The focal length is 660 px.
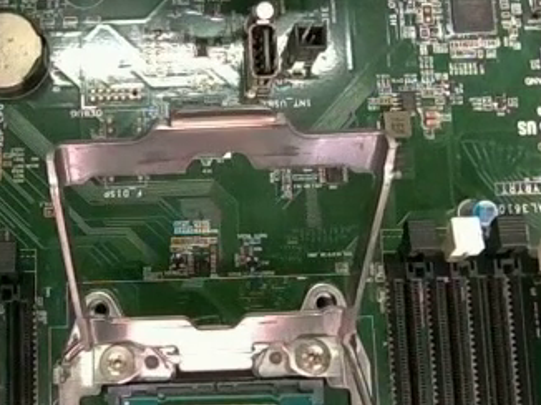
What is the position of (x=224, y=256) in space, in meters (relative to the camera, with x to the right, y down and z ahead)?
(-0.012, 0.013, 0.165)

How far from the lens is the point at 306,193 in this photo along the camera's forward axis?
17.0 cm

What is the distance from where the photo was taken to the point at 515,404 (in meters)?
0.166

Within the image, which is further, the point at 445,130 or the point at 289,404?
the point at 445,130

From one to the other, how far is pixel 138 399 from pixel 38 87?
0.270 ft

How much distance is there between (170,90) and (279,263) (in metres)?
0.052

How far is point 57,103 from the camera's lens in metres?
0.164

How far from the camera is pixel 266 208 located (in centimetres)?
16.8

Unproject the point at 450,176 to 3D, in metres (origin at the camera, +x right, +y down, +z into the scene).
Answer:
(0.045, -0.007, 0.176)

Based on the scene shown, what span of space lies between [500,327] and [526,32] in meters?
0.078

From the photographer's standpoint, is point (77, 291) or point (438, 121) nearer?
point (77, 291)

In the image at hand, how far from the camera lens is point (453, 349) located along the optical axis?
0.549 feet

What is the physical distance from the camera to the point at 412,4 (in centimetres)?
18.1

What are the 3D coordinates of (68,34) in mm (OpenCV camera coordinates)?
(-53, -44, 167)

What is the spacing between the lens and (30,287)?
0.514 feet

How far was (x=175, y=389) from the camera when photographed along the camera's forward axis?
6.09 inches

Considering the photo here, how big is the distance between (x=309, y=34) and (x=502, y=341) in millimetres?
88

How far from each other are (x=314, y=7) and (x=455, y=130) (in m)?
0.049

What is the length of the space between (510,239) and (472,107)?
0.132 feet

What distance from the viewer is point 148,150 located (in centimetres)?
15.9
